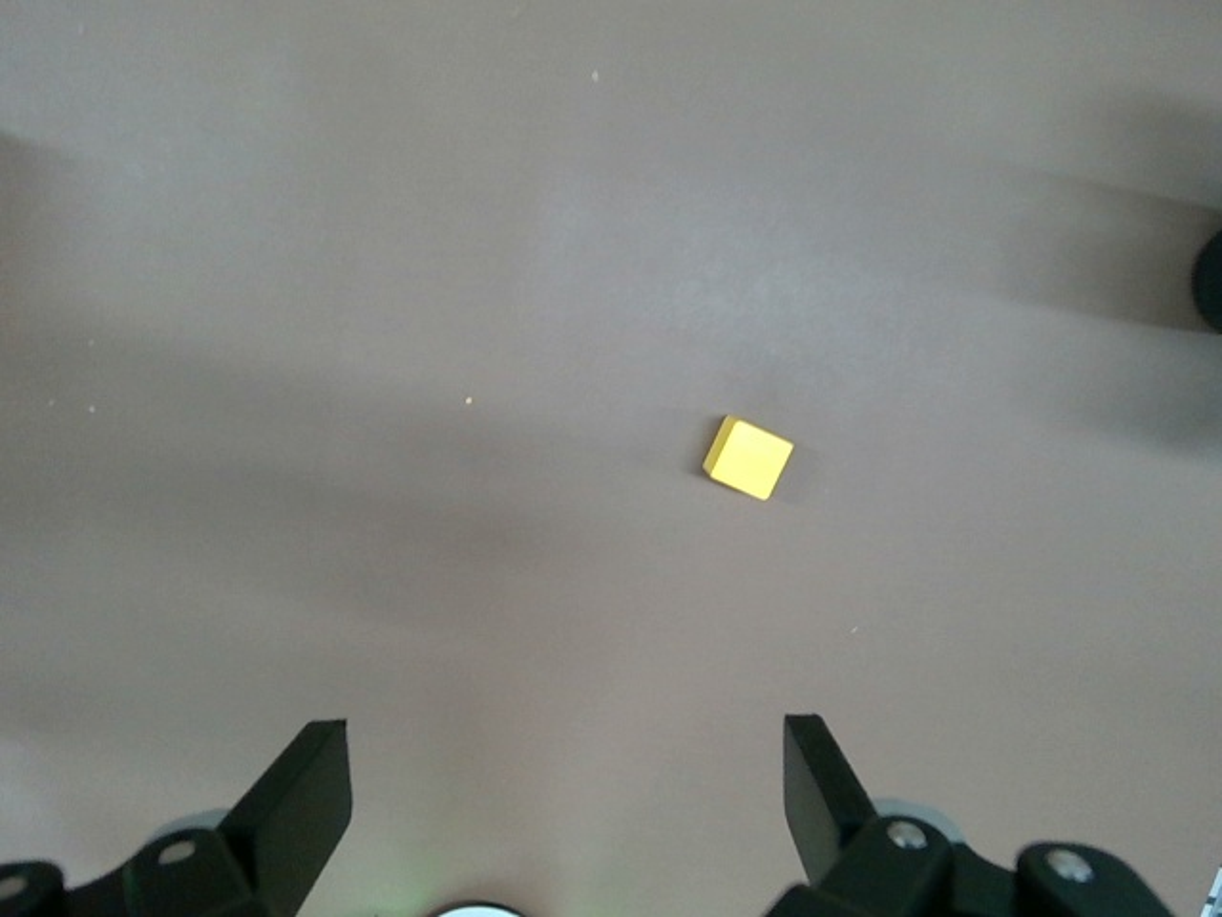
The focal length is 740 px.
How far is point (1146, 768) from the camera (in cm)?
67.6
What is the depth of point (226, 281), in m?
0.599
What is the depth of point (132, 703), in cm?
66.3
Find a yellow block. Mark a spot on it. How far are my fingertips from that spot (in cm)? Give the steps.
Where the fingertips would meet: at (567, 730), depth ≈ 16.4 cm
Yellow block: at (749, 457), depth ≈ 58.8 cm
Forward = object depth − fingertip depth = 58.8 − 16.4 = 42.4 cm
Right of the fingertips ≈ 11.7 cm
Down from the fingertips ≈ -6.3 cm
Total distance = √(forward² + right² + down²) = √(42.4² + 11.7² + (-6.3)²) = 44.4 cm
